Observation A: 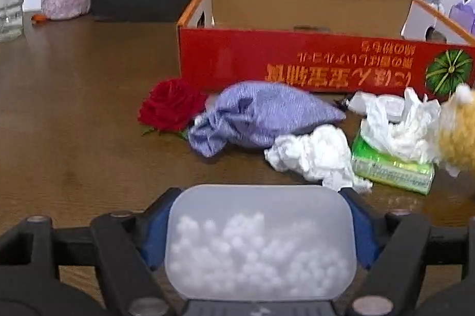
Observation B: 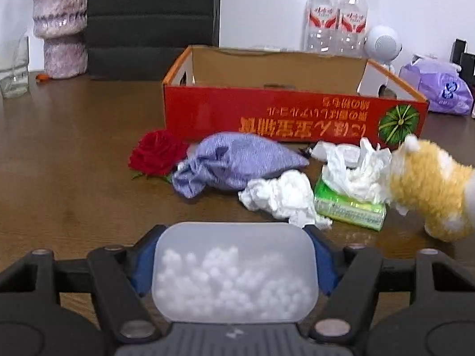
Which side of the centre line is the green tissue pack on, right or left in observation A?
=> right
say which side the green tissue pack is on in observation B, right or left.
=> right
